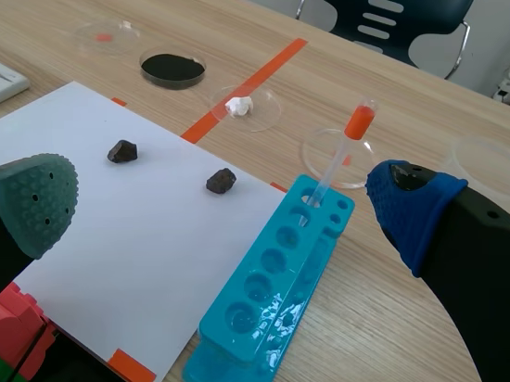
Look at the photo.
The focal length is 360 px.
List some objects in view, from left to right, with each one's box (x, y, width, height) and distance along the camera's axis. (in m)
1. clear petri dish: [74, 19, 66, 37]; 0.521 m
2. dark rock: [108, 140, 30, 23]; 0.358 m
3. petri dish with black powder: [140, 45, 66, 45]; 0.488 m
4. dark rock: [206, 169, 30, 25]; 0.351 m
5. clear petri dish: [209, 85, 73, 48]; 0.463 m
6. clear petri dish: [300, 129, 78, 60]; 0.426 m
7. plastic pipette: [307, 99, 70, 108]; 0.229 m

